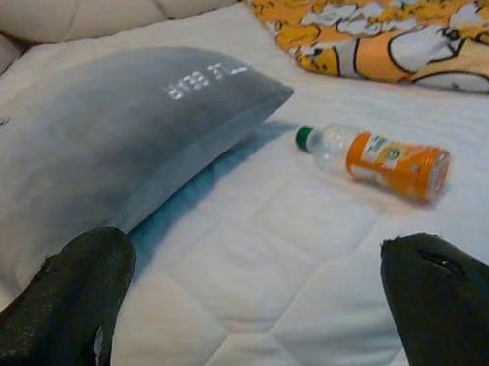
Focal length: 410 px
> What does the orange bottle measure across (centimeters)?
5.1cm.
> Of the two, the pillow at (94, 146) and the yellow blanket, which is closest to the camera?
The pillow.
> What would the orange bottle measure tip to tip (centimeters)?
17.8cm.
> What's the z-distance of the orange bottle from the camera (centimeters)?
40.1cm.
